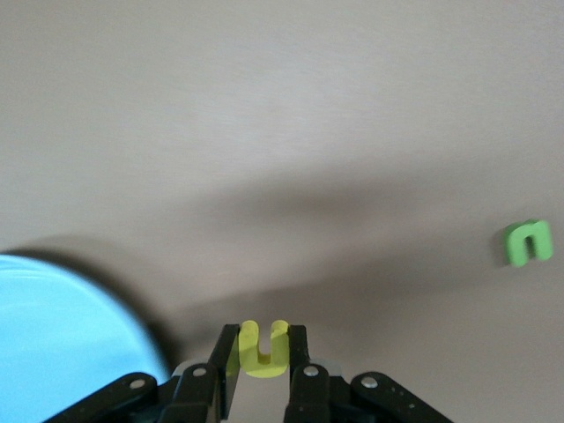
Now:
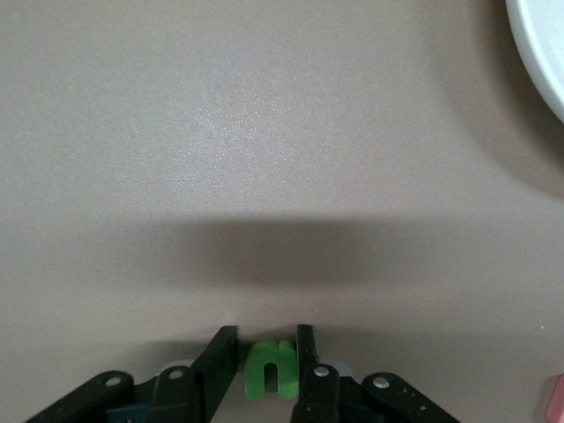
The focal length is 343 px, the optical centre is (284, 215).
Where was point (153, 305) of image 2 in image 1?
[425, 216]
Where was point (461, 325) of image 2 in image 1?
out of view
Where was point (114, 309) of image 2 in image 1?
[396, 227]
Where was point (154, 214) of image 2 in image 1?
[412, 149]
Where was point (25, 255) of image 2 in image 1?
[325, 204]
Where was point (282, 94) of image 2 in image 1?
[493, 24]
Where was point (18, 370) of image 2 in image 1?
[338, 287]
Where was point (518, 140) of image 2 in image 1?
out of view
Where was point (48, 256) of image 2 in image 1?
[341, 201]
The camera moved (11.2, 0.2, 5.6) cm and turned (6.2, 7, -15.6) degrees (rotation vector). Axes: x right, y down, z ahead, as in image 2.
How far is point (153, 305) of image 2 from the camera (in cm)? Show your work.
In image 1: (425, 216)
Lens distortion: small
With the camera's turn undone = (425, 216) rotated by (-6.2, -7, 15.6) degrees = (370, 283)
Parallax in x = 370 - 153 = 217 px
Pixels from centre = 370 - 284 = 86 px
Depth = (focal length * move right - pixels from centre * move ahead) / parallax = (343 * 11.2 - 86 * 5.6) / 217 = (3841.6 - 481.6) / 217 = 3360 / 217 = 15.5 cm
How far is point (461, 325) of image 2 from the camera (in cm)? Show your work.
In image 1: out of view, so can't triangulate
Depth ~ 16.1 cm
